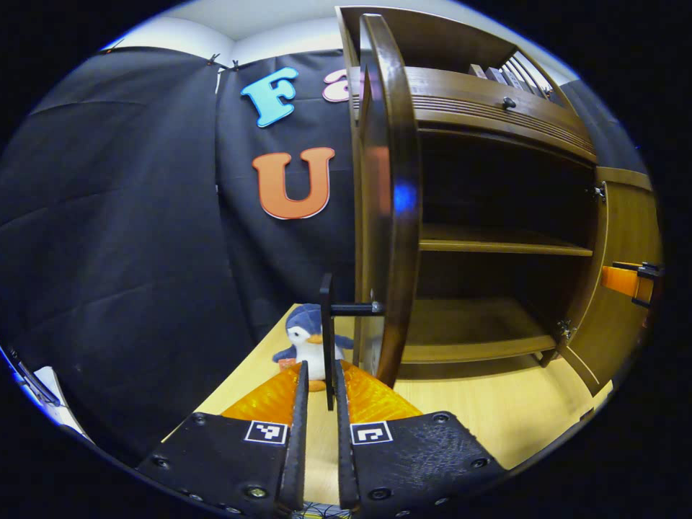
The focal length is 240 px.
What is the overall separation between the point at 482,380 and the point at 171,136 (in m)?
1.175

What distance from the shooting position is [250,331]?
0.944 metres

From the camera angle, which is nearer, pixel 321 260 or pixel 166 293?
pixel 166 293

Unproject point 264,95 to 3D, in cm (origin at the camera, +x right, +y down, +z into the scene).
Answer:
(-29.1, -71.7, 62.5)

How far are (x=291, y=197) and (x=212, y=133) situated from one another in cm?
41.3

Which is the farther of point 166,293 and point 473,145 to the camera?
point 166,293

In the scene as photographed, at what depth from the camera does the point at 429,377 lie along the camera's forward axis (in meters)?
0.458

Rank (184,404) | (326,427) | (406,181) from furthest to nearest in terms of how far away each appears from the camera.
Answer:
(184,404) > (326,427) > (406,181)

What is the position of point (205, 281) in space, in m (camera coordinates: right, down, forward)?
(-0.478, 0.084, 0.676)

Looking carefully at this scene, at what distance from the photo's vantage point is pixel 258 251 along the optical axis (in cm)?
81.1

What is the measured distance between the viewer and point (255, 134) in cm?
67.5

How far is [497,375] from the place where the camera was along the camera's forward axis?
42.9 cm

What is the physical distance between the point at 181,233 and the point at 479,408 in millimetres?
963

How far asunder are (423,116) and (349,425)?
388 millimetres

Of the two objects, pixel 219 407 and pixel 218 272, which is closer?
pixel 219 407

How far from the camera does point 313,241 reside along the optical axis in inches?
31.35

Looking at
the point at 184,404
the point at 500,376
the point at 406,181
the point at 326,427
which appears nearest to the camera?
the point at 406,181

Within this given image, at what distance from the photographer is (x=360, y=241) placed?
364 mm

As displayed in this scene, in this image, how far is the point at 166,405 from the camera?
459 mm

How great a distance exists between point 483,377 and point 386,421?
56.6 centimetres

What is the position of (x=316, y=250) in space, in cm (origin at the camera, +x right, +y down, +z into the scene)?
(-10.3, -3.6, 80.7)

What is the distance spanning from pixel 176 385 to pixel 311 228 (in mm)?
821

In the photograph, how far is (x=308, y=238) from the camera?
2.600 feet
